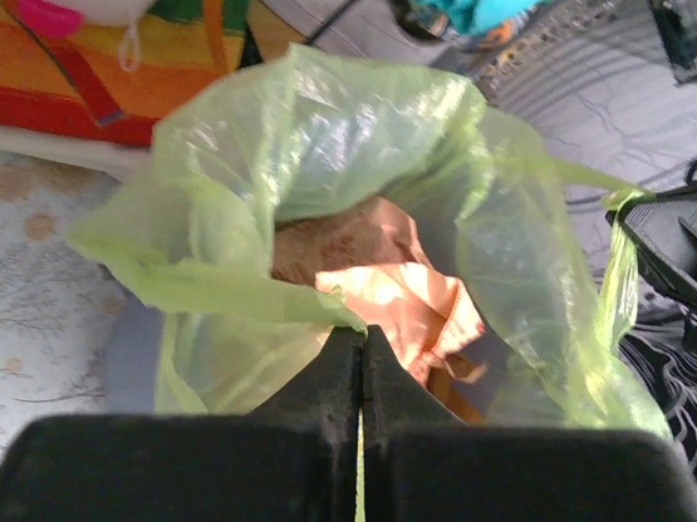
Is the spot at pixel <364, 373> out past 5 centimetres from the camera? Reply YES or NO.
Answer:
YES.
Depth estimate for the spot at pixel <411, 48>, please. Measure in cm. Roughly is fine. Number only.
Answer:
56
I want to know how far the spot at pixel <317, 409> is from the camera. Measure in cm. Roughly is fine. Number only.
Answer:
8
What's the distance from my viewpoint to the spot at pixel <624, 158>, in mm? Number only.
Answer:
748
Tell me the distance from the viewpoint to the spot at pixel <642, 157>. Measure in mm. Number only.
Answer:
730
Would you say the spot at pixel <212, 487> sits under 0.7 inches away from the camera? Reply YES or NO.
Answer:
NO.
